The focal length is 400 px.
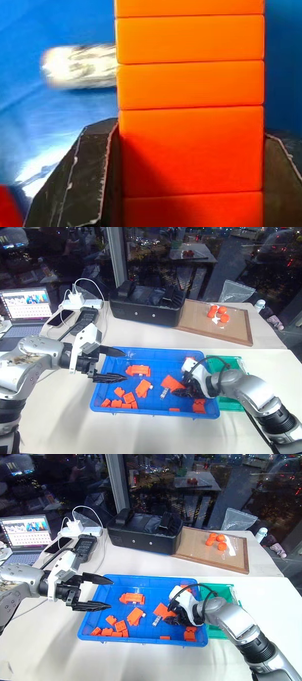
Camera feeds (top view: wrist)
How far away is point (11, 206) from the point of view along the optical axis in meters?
0.113

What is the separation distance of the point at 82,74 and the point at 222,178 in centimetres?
4.9

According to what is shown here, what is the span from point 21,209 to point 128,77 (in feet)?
0.185

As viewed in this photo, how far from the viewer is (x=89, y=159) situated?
7.7 cm

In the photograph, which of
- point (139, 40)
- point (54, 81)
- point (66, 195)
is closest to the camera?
point (66, 195)

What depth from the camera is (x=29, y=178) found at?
0.397 feet

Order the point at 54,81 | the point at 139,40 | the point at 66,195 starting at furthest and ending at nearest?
the point at 54,81 → the point at 139,40 → the point at 66,195

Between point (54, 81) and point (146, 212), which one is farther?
point (54, 81)

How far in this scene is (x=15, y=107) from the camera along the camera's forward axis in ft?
0.425

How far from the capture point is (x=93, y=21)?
132mm

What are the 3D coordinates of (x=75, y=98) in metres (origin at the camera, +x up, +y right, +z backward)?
(0.005, -0.023, -0.125)

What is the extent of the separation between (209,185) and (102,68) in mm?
43

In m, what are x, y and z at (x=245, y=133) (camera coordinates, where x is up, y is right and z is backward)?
(-0.004, 0.021, -0.090)

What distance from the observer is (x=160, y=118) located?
8.9 cm

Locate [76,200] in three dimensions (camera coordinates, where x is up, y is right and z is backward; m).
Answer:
(-0.015, -0.012, -0.067)

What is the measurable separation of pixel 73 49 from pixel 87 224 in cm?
6.6

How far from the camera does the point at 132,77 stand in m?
0.089

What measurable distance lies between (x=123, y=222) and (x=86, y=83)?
0.044m

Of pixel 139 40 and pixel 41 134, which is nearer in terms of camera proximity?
pixel 139 40

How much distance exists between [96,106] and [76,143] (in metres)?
0.034

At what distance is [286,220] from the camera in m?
0.077

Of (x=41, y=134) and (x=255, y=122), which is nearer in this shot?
(x=255, y=122)

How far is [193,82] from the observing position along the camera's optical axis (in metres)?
0.089
